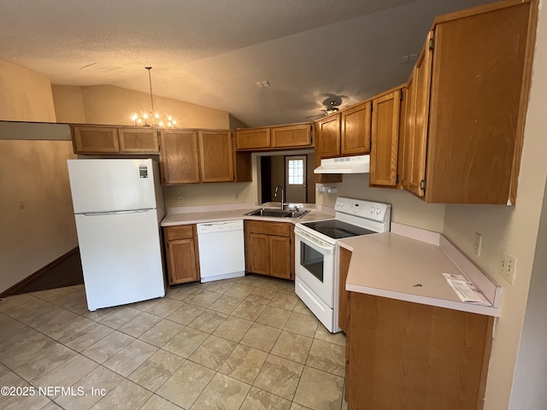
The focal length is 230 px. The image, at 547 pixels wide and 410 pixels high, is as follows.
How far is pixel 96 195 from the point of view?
244 cm

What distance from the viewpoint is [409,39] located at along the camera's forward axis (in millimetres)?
2412

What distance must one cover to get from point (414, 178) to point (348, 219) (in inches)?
55.9

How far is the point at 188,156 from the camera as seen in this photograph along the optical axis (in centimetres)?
319

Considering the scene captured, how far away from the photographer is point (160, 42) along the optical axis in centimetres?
252

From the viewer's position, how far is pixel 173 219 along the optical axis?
124 inches

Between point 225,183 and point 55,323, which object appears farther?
point 225,183

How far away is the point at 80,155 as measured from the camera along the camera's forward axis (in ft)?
9.73

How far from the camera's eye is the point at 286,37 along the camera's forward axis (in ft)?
8.07

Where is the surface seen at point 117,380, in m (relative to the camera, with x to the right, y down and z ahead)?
(-1.17, 1.32, 1.72)

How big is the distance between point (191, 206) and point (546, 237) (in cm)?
357

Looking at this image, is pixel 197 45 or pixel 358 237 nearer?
pixel 358 237

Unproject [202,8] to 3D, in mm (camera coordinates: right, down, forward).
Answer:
(-597, -1667, 1934)

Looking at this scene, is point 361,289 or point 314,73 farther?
point 314,73

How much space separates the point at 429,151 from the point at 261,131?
2395 millimetres

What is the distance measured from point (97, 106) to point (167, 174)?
9.57 feet

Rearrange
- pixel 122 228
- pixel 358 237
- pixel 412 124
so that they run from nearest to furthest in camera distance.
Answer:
pixel 412 124, pixel 358 237, pixel 122 228

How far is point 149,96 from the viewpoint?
4.81m

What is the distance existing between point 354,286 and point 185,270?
2.47 m

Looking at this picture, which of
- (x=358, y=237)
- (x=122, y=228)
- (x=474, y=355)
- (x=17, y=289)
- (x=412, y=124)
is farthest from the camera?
(x=17, y=289)

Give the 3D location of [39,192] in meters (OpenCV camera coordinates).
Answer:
(-3.69, -0.20, 3.60)

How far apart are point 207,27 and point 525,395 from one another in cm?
328

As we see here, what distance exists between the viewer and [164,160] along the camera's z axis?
10.2 ft
